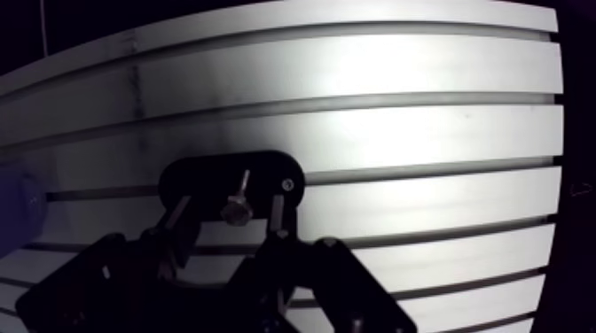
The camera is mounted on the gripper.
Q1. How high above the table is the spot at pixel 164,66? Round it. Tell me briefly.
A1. The spot at pixel 164,66 is 0 in above the table.

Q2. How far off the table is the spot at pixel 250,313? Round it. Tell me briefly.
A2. Measured up from the table, the spot at pixel 250,313 is at 6 in.

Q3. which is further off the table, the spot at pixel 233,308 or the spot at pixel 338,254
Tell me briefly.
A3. The one that's higher is the spot at pixel 233,308.

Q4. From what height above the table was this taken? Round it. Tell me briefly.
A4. The camera is 9 in above the table.

